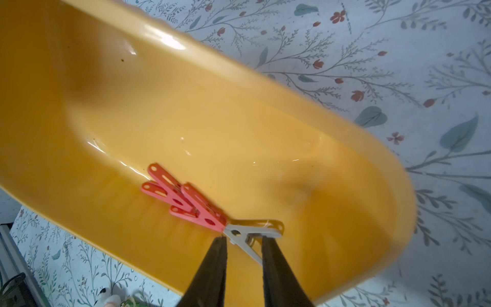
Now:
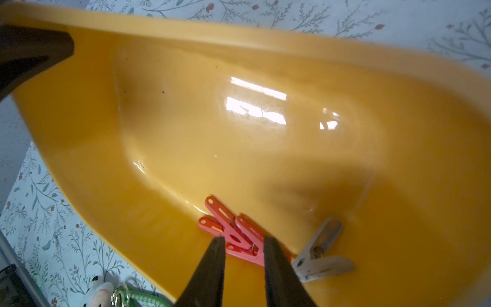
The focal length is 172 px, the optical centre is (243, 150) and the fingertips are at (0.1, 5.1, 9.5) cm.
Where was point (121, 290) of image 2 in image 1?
[128, 304]
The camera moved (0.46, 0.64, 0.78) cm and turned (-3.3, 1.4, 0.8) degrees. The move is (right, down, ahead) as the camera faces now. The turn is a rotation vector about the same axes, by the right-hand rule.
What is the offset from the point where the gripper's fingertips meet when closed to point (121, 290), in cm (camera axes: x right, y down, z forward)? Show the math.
Match in image 1: (128, 304)
Lens distortion: small
Without the rotation = (128, 304) rotated by (3.3, -1.4, -0.8) degrees = (130, 291)
Shift in x = 130 - 121 = 9 px, too small to triangulate
Estimated depth ≈ 20.0 cm
Right of the camera ≈ -14.3 cm
Down from the camera ≈ 15.3 cm
From the fingertips = (right, down, depth) - fingertips = (-14.3, 15.3, 20.0) - (0.1, 5.1, 9.5) = (-14.4, 10.2, 10.5) cm
Between the fingers? no
